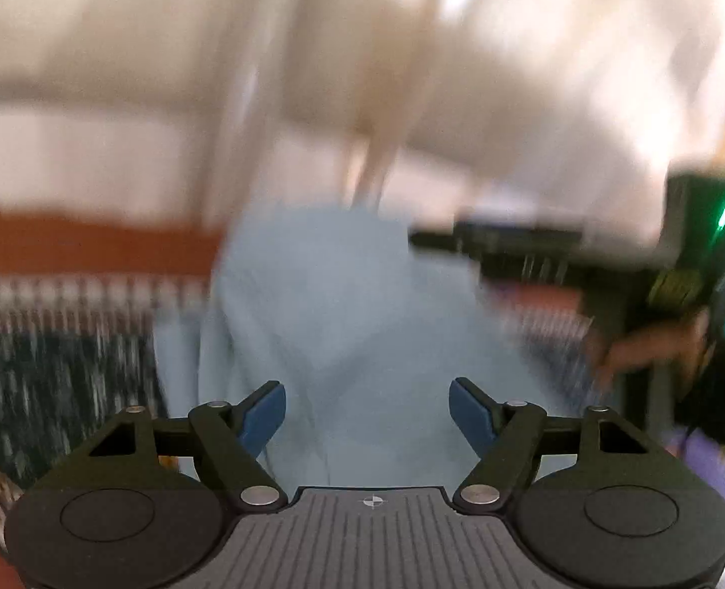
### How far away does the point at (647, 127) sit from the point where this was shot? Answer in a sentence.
I'd say 56.8 cm.

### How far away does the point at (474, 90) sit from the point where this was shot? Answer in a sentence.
I'd say 44.2 cm.

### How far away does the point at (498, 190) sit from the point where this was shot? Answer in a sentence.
I'd say 58.5 cm.

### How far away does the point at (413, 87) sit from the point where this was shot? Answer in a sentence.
I'd say 41.5 cm.

